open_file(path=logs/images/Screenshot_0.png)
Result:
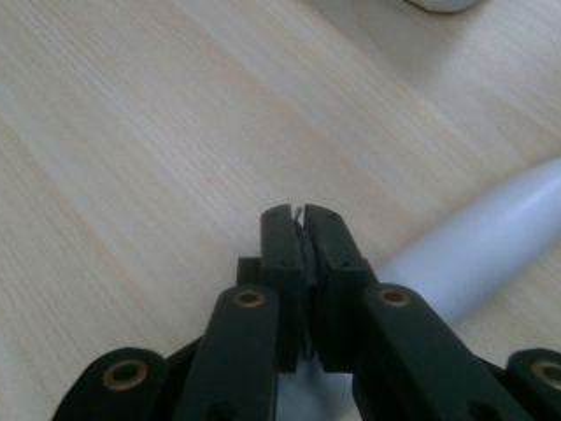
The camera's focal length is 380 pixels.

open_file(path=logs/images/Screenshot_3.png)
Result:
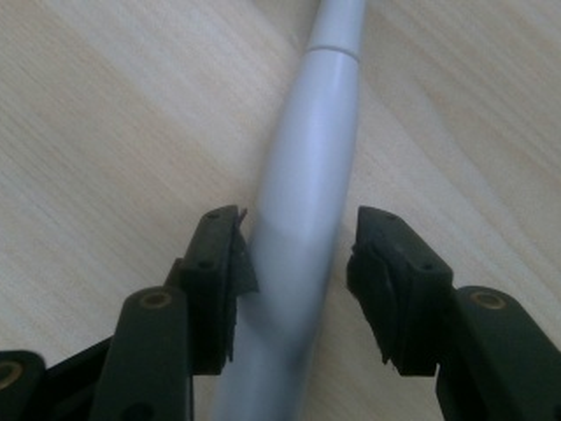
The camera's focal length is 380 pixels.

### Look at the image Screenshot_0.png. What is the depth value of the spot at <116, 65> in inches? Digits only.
5.6

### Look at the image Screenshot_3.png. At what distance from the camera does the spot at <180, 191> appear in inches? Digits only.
4.8

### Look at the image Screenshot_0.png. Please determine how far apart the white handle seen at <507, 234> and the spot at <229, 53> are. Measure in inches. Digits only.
4.7

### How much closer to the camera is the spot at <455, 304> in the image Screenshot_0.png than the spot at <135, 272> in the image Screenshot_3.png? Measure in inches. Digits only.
0.9

